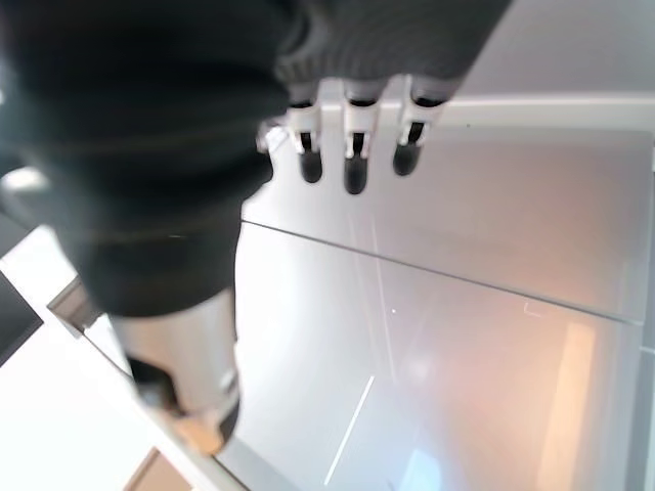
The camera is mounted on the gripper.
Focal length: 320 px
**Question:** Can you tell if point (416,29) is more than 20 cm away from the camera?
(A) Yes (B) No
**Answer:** (B)

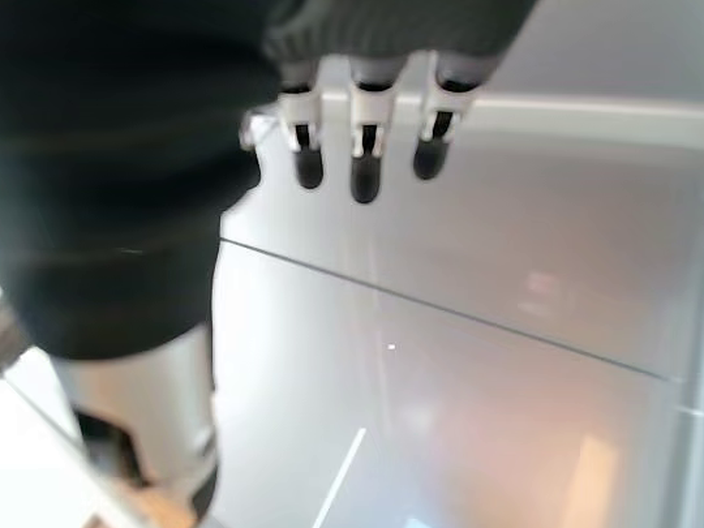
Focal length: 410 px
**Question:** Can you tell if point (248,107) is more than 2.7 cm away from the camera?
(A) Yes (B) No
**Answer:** (A)

